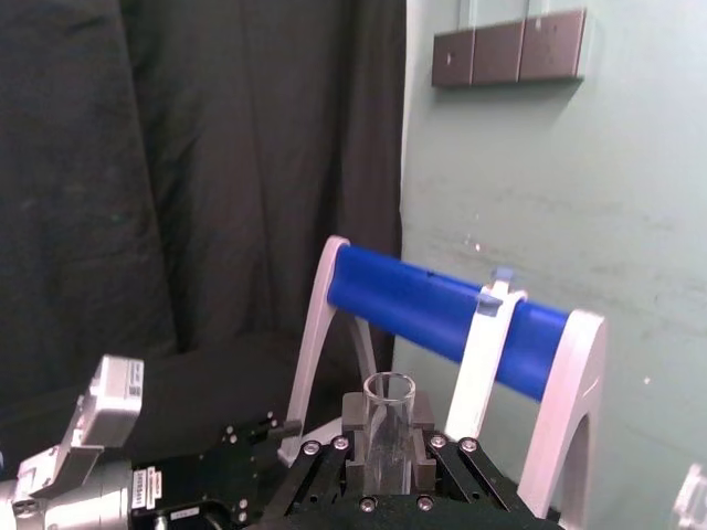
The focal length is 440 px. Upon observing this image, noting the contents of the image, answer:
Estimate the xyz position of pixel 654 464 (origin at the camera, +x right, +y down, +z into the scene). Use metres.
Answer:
(0.477, 0.315, 0.682)

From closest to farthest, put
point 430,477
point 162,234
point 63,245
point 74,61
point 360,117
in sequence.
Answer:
1. point 430,477
2. point 74,61
3. point 63,245
4. point 162,234
5. point 360,117

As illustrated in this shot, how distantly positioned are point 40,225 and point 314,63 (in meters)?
0.501

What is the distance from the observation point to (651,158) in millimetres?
595

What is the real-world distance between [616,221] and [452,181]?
11.98 inches

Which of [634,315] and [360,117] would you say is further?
[360,117]

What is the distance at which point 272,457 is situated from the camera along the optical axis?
554mm

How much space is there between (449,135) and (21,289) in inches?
29.28

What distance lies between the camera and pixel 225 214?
2.540 feet

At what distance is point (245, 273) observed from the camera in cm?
83.2

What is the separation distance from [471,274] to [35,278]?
731mm

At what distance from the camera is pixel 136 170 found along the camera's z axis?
0.644 metres

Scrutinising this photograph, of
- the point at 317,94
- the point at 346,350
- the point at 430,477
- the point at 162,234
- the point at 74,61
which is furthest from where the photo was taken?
the point at 346,350

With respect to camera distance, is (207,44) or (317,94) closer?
(207,44)

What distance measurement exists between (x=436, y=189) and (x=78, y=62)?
62.8 cm

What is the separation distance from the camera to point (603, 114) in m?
0.628

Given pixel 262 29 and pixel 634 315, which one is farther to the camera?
pixel 262 29

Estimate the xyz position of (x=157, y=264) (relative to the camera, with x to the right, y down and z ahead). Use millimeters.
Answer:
(-321, -2, 713)

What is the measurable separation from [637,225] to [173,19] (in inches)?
29.16

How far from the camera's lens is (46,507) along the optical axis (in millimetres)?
302

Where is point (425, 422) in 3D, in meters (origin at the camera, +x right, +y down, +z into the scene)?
(0.024, 0.051, 0.142)

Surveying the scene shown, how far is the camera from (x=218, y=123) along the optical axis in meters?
0.716

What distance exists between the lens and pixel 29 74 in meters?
0.535
